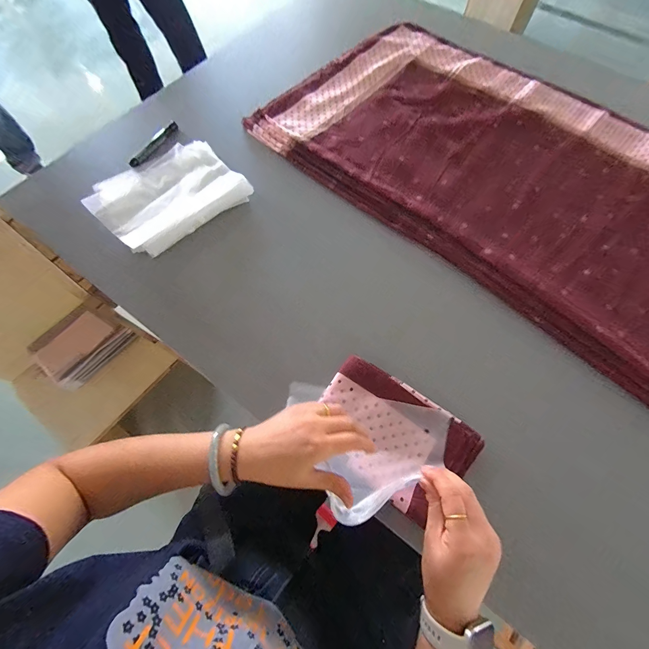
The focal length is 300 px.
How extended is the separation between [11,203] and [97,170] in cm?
20.3

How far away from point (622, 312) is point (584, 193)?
25.4cm

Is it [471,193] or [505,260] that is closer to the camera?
[505,260]

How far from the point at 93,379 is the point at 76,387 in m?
0.04

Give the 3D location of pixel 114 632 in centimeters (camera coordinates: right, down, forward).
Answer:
(-13.8, 20.2, 19.7)

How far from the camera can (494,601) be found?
0.76 meters

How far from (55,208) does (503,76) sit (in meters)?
1.15

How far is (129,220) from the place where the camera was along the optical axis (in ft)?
2.08

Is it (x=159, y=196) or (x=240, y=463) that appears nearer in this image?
(x=240, y=463)

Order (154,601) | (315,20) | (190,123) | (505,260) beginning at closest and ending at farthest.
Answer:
(154,601) < (505,260) < (190,123) < (315,20)

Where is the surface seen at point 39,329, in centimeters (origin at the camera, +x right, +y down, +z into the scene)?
(-87.5, 1.6, 92.2)

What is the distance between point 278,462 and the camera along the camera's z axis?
0.31m

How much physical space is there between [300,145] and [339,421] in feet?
1.90

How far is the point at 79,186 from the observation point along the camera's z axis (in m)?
0.77

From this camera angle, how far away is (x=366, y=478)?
0.41 metres

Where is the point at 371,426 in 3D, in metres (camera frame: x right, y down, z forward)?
(0.069, 0.150, 0.441)

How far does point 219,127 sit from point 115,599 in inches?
51.67

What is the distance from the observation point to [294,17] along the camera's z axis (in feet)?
3.55

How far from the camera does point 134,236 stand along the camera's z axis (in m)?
0.61

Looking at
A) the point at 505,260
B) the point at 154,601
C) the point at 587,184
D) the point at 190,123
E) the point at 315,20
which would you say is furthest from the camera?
the point at 315,20

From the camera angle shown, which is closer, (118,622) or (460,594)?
(118,622)

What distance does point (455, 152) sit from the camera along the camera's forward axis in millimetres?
645

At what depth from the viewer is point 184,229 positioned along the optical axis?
603mm
